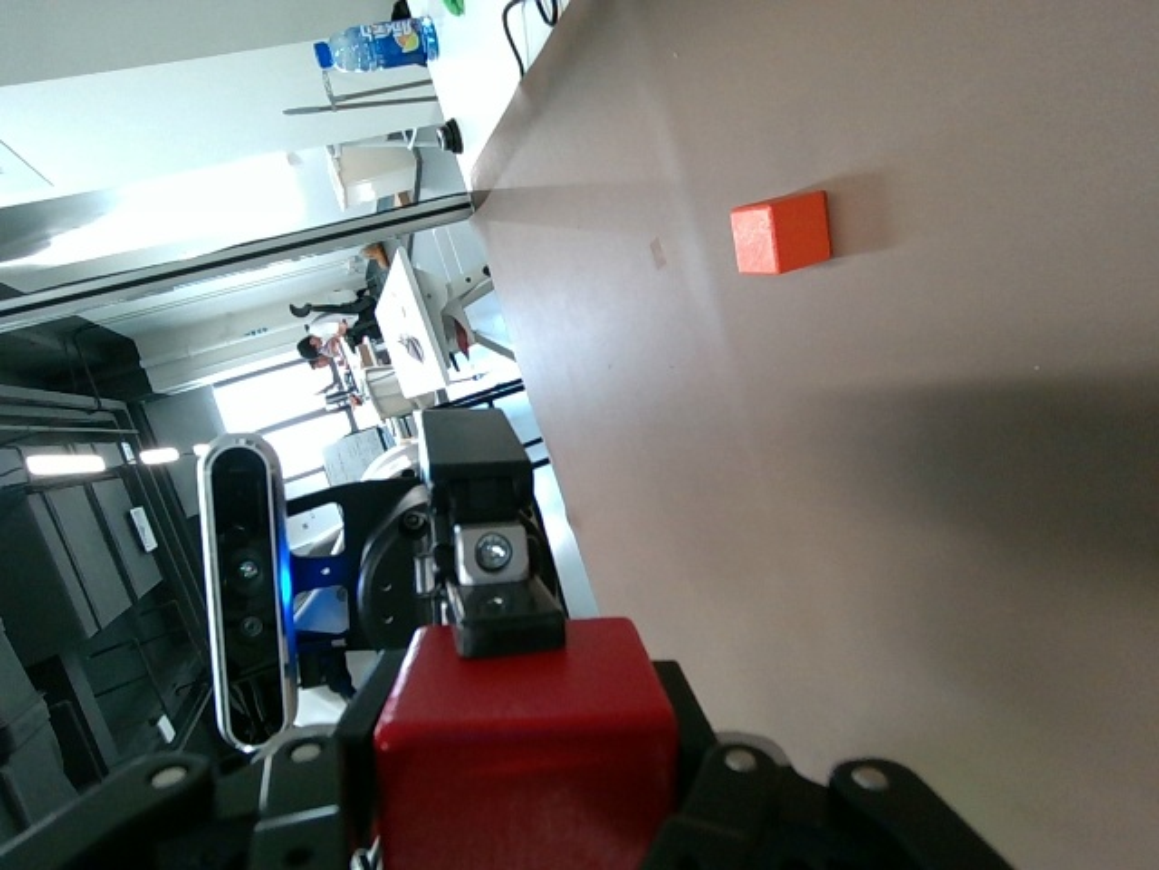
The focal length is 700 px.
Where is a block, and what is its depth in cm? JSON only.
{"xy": [517, 725], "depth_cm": 11.8}
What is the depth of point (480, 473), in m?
0.176
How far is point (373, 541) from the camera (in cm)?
25.3
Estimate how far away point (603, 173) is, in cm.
78.4
